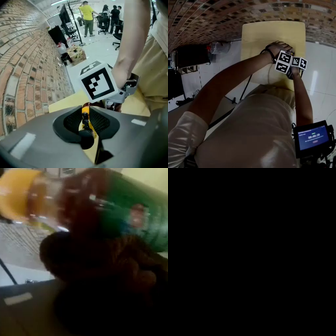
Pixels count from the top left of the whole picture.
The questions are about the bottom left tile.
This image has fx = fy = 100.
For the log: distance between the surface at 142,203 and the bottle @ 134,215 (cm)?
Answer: About 1 centimeter.
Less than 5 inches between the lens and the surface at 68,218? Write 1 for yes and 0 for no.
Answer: 1
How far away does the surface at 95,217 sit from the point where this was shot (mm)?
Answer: 70 millimeters or so.
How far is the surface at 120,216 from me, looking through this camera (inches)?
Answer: The surface at 120,216 sits about 3 inches away.
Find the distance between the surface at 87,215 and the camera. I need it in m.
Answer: I'd estimate 0.07 meters.
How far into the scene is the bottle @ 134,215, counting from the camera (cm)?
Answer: 6 centimeters or so.
